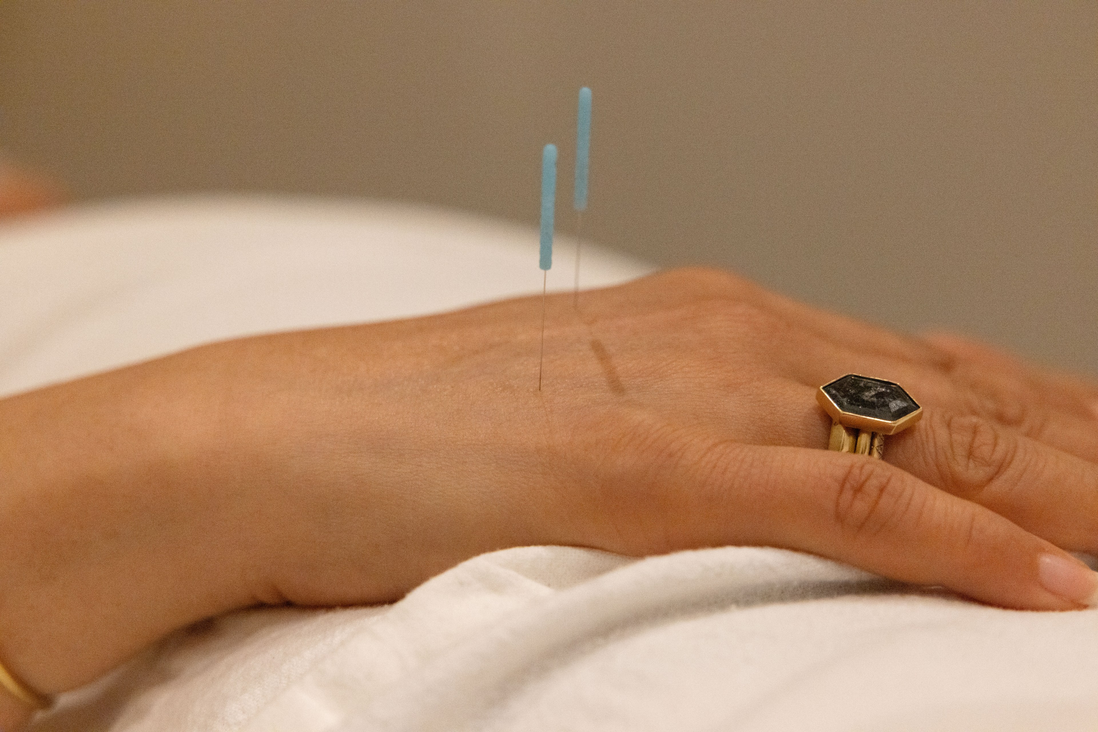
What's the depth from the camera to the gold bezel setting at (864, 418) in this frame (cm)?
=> Roughly 19.2 cm from the viewpoint.
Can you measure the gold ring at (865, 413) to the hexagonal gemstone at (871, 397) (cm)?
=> Around 0.5 cm.
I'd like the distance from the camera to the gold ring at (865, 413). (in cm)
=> Somewhere near 19.3 cm.
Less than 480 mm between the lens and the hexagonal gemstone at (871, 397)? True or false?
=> true
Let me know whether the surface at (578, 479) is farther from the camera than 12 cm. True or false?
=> true
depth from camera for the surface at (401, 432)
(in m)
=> Around 0.197 m.
